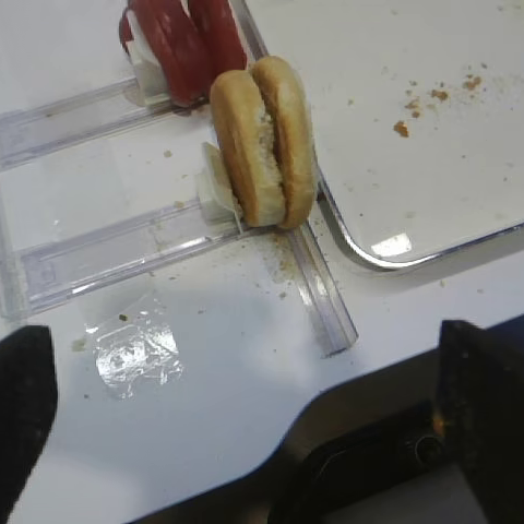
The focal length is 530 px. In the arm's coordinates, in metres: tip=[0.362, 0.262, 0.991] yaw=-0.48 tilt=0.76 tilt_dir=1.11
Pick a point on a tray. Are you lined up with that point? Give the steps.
Tray: pixel (485, 79)
Where the gripper would land, going straight down: (248, 413)
Offset right in the picture: about 0.162 m
Offset up in the picture: about 0.211 m
Picture right, in the arm's axes = (cos(yaw), sin(yaw)) = (cos(-0.48), sin(-0.48)) = (0.887, -0.462)
Picture up, in the arm's axes = (-sin(yaw), cos(yaw)) = (0.462, 0.887)
Move = offset right * picture right + offset up * picture up = 0.162 * (0.887, -0.462) + 0.211 * (0.462, 0.887) = (0.241, 0.112) m
Goal = tip + move = (0.362, 0.262) + (0.241, 0.112) = (0.603, 0.374) m
Length of the move = sqrt(0.241^2 + 0.112^2) = 0.266 m
Lined up (within 0.02 m)? 0.266 >= 0.02, so no
